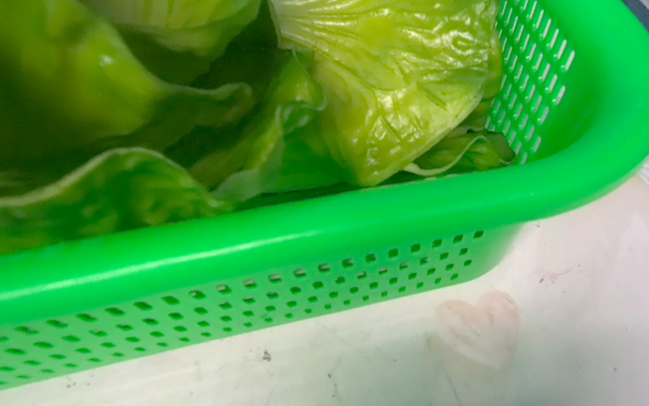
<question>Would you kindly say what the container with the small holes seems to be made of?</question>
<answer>It seems to be plastic.</answer>
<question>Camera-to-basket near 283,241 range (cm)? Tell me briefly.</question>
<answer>Maybe 10.6 cm.</answer>
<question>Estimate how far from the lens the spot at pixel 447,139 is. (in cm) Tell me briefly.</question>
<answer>17.7 cm from the camera.</answer>
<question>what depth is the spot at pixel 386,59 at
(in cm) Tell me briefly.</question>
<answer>Approximately 16.3 cm.</answer>
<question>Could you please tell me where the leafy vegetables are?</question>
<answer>The leafy vegetables are in the basket.</answer>
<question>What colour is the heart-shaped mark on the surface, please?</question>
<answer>The heart-shaped mark is pale pink.</answer>
